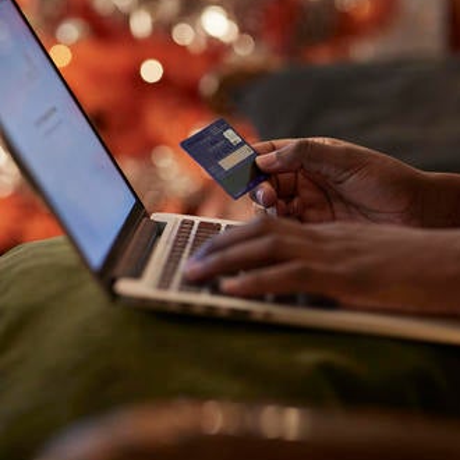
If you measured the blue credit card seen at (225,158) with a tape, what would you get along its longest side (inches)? 3.0 in
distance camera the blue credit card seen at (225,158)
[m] 1.819 m
